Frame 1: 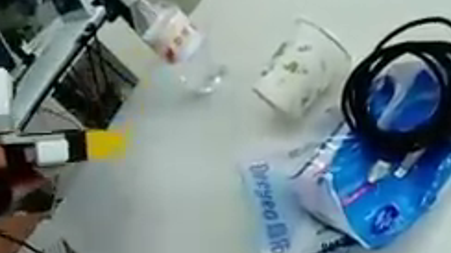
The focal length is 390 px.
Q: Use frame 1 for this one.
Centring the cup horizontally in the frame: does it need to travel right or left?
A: left
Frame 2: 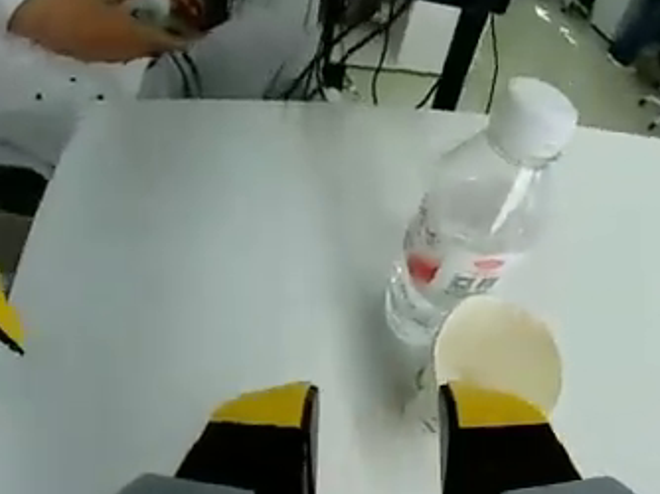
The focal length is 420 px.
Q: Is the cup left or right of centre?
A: right
